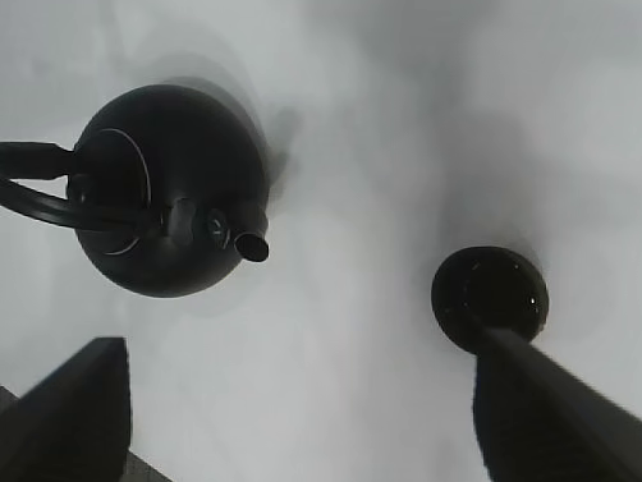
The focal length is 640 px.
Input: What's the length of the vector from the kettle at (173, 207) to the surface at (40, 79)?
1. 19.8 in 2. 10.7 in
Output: 2
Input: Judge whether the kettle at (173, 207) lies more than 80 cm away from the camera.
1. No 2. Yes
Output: 1
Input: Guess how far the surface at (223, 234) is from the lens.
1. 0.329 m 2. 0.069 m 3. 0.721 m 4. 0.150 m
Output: 1
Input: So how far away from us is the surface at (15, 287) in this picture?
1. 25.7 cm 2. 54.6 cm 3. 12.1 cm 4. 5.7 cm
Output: 2
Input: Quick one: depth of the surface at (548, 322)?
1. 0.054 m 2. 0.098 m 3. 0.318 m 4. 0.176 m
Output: 3
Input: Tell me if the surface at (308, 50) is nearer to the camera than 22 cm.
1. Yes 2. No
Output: 2
